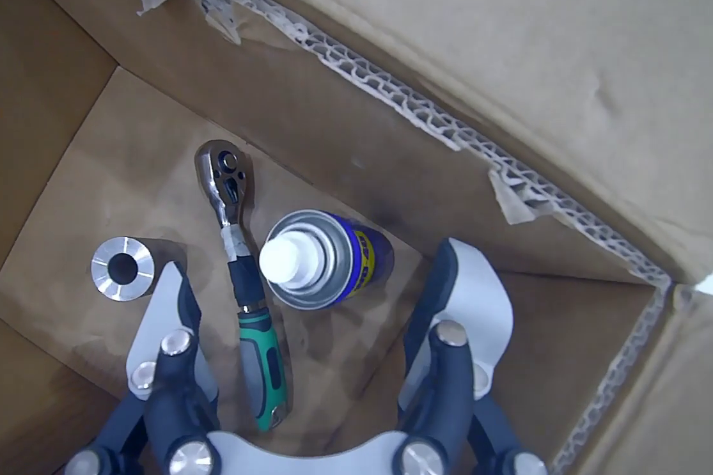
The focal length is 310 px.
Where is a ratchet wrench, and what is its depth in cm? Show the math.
Location: (241, 262)
Opposite edges: (217, 139), (282, 420)
Span in the image = √((282 − 217)² + (420 − 139)²) = 288 px
Actual span ≈ 18.9 cm
Distance = focal length × actual span ÷ span in the image = 310 × 18.9 ÷ 288 = 20.3 cm
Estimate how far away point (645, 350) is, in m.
0.083
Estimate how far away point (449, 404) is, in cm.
6.9
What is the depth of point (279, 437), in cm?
22.6
